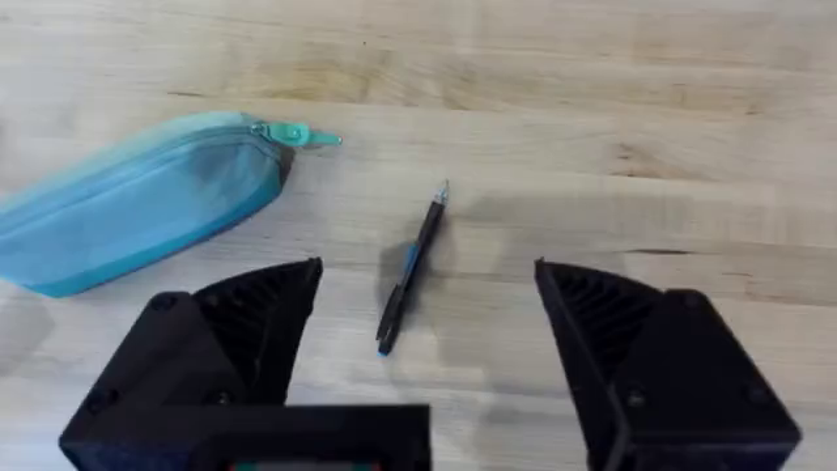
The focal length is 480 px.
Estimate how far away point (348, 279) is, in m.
0.390
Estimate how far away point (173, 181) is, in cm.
31.6
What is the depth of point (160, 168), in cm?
30.6
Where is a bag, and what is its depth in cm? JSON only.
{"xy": [137, 198], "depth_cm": 31.6}
